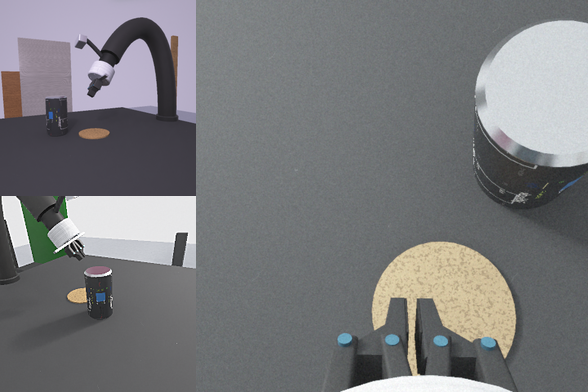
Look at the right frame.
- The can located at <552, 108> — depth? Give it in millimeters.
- That's 151 mm.
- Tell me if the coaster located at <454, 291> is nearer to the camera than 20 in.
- yes
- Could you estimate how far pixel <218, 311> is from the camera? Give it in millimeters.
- 296 mm from the camera.
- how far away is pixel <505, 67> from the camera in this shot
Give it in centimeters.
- It's roughly 15.8 cm from the lens.
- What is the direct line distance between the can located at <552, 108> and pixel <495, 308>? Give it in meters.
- My estimate is 0.149 m.
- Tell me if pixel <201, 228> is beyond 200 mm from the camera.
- yes
